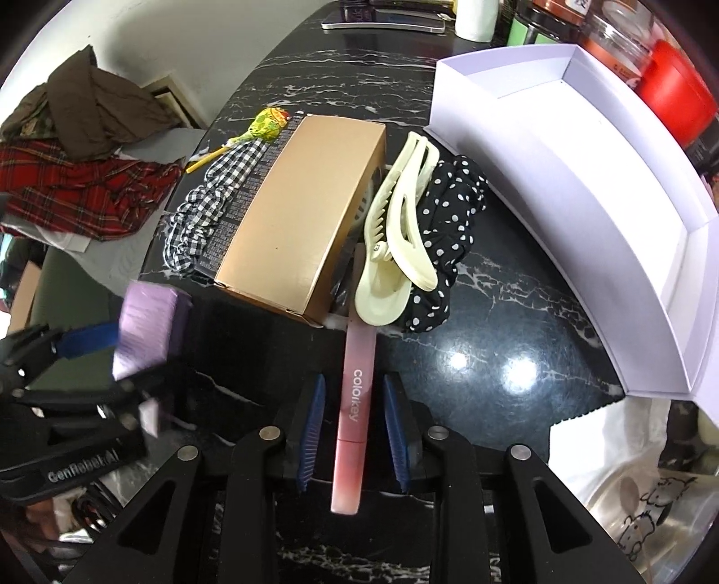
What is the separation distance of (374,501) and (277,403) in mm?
72

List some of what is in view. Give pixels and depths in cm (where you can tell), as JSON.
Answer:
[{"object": "polka-dot scrunchie", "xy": [454, 206], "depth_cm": 11.3}, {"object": "white open box", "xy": [583, 179]}, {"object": "blurred purple carton", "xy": [148, 323]}, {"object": "slim pink tube", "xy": [354, 404], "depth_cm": 11.4}, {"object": "gold box", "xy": [300, 216], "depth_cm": 10.5}]

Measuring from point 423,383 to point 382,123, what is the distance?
163mm

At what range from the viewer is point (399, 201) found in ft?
0.347

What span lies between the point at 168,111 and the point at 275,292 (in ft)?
2.614

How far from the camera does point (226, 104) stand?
0.600ft

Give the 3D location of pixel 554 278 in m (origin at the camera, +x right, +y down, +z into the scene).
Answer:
(0.113, -0.016, 0.126)

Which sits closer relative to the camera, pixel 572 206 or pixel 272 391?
pixel 572 206

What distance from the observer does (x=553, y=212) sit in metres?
0.105

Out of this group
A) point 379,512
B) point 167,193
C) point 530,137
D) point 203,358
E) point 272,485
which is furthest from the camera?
point 167,193

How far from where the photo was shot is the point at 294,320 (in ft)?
0.449

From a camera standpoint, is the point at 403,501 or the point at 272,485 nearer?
the point at 272,485

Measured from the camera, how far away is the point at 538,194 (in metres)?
0.107

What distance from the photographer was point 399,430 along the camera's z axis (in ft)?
0.259

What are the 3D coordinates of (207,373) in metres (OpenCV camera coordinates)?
(-0.083, 0.037, 0.138)

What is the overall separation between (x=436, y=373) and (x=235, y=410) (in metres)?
0.106

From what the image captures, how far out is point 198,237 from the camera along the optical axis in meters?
0.130

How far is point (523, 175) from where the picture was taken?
10.9 cm
